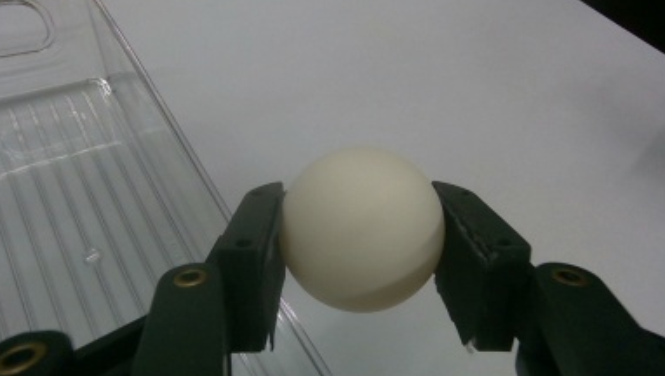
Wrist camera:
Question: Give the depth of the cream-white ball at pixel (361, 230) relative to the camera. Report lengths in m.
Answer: 0.069 m

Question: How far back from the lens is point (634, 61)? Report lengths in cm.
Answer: 44.3 cm

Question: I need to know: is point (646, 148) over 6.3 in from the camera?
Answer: Yes

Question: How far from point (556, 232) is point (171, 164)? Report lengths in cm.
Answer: 26.1 cm

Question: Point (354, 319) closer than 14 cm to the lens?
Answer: No

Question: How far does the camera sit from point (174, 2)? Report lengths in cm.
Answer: 30.9 cm

